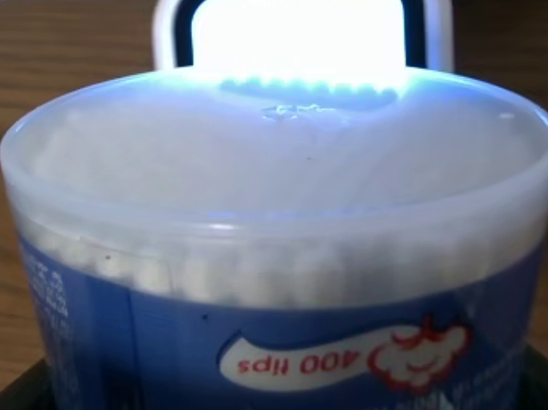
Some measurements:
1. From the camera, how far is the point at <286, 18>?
It's roughly 15.0 cm from the lens.
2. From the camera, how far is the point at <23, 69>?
It's roughly 26.1 cm from the lens.
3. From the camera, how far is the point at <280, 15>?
It's roughly 15.0 cm from the lens.
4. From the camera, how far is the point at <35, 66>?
It's roughly 26.0 cm from the lens.
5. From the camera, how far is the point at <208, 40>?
It's roughly 15.1 cm from the lens.
